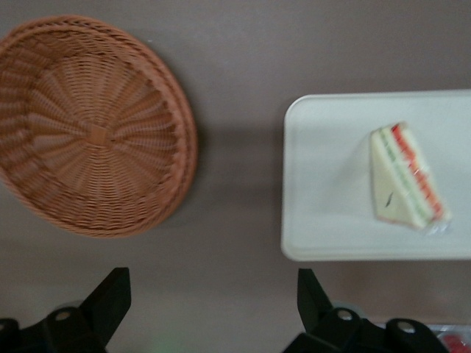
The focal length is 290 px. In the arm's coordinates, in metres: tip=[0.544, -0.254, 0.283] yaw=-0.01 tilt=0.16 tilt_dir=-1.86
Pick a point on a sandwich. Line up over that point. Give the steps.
Sandwich: at (406, 177)
Going straight down, the gripper lands at: (236, 157)
Offset right in the image ≈ 0.224 m
Offset up in the image ≈ -0.014 m
Image right, in the arm's axes = (cos(yaw), sin(yaw)) = (cos(-0.01), sin(-0.01)) = (1.000, -0.010)
Image up, in the arm's axes = (-sin(yaw), cos(yaw)) = (0.010, 1.000)
Move = offset right * image right + offset up * image up = 0.224 * (1.000, -0.010) + (-0.014) * (0.010, 1.000) = (0.224, -0.016) m
Target = tip + move = (0.544, -0.254) + (0.224, -0.016) = (0.768, -0.270) m
Length of the move = sqrt(0.224^2 + (-0.016)^2) = 0.225 m
Lined up before moving (within 0.02 m)? 0.225 >= 0.02, so no
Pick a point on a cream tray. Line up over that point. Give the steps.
Cream tray: at (324, 184)
Going straight down, the gripper lands at: (236, 157)
Offset right in the image ≈ 0.134 m
Offset up in the image ≈ -0.045 m
Image right, in the arm's axes = (cos(yaw), sin(yaw)) = (cos(-0.01), sin(-0.01)) = (1.000, -0.010)
Image up, in the arm's axes = (-sin(yaw), cos(yaw)) = (0.010, 1.000)
Move = offset right * image right + offset up * image up = 0.134 * (1.000, -0.010) + (-0.045) * (0.010, 1.000) = (0.134, -0.046) m
Target = tip + move = (0.544, -0.254) + (0.134, -0.046) = (0.678, -0.300) m
Length of the move = sqrt(0.134^2 + (-0.046)^2) = 0.142 m
Lined up before moving (within 0.02 m)? 0.142 >= 0.02, so no
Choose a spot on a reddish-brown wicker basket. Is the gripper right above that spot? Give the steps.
Reddish-brown wicker basket: at (89, 125)
Going straight down, the gripper lands at: (236, 157)
Offset right in the image ≈ -0.211 m
Offset up in the image ≈ 0.050 m
Image right, in the arm's axes = (cos(yaw), sin(yaw)) = (cos(-0.01), sin(-0.01)) = (1.000, -0.010)
Image up, in the arm's axes = (-sin(yaw), cos(yaw)) = (0.010, 1.000)
Move = offset right * image right + offset up * image up = -0.211 * (1.000, -0.010) + 0.050 * (0.010, 1.000) = (-0.210, 0.052) m
Target = tip + move = (0.544, -0.254) + (-0.210, 0.052) = (0.334, -0.202) m
Length of the move = sqrt((-0.210)^2 + 0.052^2) = 0.216 m
Lined up (within 0.02 m)? 0.216 >= 0.02, so no
